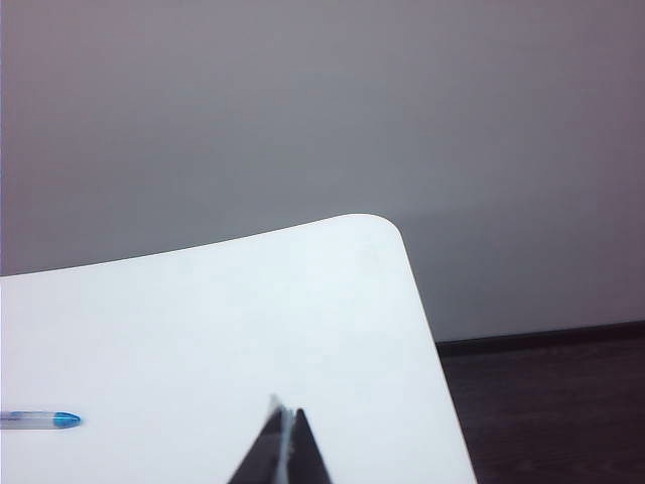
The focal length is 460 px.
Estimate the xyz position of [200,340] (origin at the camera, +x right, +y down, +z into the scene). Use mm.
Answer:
(-107, 83, 383)

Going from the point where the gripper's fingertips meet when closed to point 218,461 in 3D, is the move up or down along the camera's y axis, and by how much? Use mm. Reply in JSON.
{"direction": "down", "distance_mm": 105}

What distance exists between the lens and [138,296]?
435mm

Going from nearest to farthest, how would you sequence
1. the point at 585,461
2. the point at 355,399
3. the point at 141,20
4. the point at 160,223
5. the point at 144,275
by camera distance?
1. the point at 355,399
2. the point at 144,275
3. the point at 141,20
4. the point at 160,223
5. the point at 585,461

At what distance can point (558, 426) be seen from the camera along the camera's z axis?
1062mm

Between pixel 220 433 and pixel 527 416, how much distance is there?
98.9cm

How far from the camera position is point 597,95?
2.366 ft

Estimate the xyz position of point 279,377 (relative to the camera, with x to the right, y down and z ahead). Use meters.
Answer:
(-0.036, 0.103, 0.344)

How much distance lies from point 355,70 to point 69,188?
522mm

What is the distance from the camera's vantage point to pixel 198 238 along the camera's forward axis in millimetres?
871

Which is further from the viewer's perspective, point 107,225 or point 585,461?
point 585,461

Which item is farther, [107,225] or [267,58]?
[107,225]

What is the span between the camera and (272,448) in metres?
0.083

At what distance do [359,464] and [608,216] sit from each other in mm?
808

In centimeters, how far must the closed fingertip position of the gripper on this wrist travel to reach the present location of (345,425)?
22.9

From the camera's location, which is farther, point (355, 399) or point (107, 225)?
point (107, 225)

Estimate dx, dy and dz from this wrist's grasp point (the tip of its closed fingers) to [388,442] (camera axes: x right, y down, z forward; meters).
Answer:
(0.047, 0.091, 0.198)

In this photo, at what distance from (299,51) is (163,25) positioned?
189 millimetres

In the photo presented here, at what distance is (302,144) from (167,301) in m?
0.408

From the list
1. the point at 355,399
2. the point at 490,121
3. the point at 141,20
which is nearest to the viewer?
the point at 355,399

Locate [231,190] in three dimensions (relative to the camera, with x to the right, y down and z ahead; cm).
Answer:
(-17.0, -8.9, 80.4)

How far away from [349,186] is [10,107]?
54.2 centimetres

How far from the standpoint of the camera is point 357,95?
708 millimetres

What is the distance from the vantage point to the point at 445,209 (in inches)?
33.69

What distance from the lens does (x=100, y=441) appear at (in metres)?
0.318

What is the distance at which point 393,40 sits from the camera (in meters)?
0.661

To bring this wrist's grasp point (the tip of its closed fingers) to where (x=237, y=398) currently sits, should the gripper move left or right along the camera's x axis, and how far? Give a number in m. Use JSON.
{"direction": "left", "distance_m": 0.057}
